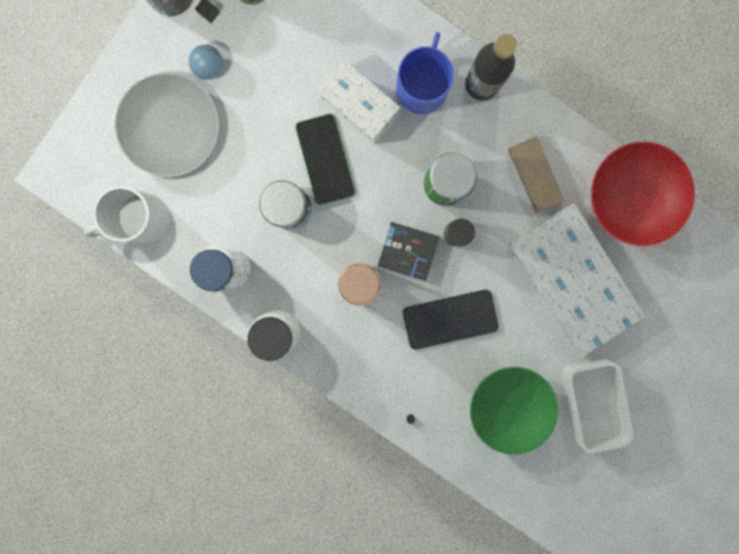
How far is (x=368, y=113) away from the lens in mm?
1194

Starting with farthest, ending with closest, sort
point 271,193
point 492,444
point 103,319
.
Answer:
point 103,319, point 492,444, point 271,193

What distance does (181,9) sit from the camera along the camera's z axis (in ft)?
4.057

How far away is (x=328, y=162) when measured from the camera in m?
1.252

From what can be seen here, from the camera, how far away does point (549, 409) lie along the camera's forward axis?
4.077 feet

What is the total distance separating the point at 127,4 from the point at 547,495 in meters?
1.555

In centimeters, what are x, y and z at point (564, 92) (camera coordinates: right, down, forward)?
(50.2, -47.5, 191.1)

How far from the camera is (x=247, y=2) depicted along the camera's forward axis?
1245 mm

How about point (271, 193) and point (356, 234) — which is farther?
point (356, 234)

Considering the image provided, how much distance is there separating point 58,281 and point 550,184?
51.90 inches

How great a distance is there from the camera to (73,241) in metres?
1.935

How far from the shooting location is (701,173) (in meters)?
1.913

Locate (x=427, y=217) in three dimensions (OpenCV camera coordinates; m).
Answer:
(0.099, -0.101, 1.261)

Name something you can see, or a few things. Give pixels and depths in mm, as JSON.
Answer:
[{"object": "mug", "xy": [128, 216], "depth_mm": 1263}, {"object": "box", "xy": [408, 251], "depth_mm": 1236}, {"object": "can", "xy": [284, 204], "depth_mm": 1153}]

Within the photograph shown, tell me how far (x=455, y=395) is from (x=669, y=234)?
1.451ft

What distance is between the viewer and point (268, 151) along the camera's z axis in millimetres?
1261

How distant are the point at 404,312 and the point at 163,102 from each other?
53.7 cm

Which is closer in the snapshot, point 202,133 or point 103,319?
point 202,133
